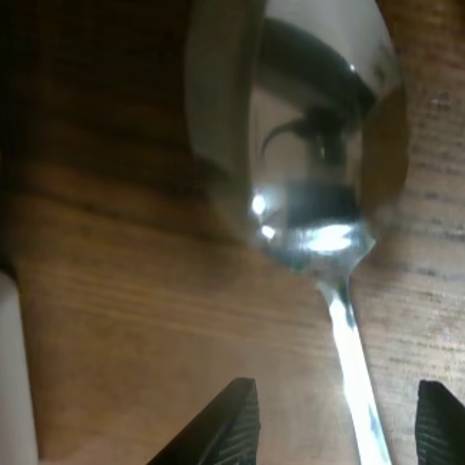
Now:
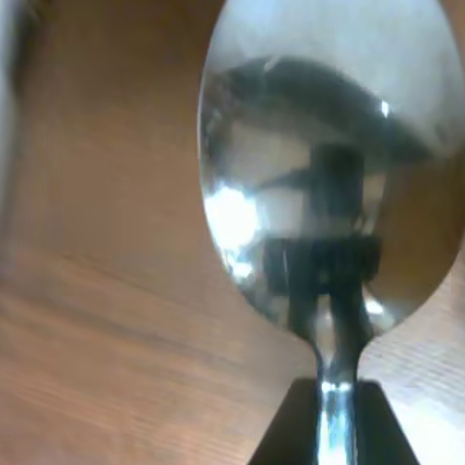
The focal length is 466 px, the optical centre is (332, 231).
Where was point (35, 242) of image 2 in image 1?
[53, 54]
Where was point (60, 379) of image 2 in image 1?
[149, 278]
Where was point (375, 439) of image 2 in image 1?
on the gripper
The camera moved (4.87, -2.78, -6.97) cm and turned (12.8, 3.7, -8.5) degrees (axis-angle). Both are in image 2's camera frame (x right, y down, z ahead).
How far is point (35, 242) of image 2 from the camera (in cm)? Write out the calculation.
In image 1: (53, 54)
Lens distortion: small
With the camera's turn undone = (53, 54) rotated by (-12.8, -3.7, 8.5) degrees = (52, 121)
Disparity in y = 121 - 242 = -121 px
Pixels from centre = 121 - 231 = -110 px
Depth = (focal length · move down - pixels from centre · move ahead) / disparity = (466 · (-2.78) - (-110) · (-6.97)) / (-121) = (-1295.48 - 766.7) / (-121) = -2062.18 / (-121) = 17.0 cm
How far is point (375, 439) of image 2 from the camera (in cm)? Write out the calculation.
In image 1: it moves with the camera, so can't triangulate
Depth ≈ 6.8 cm
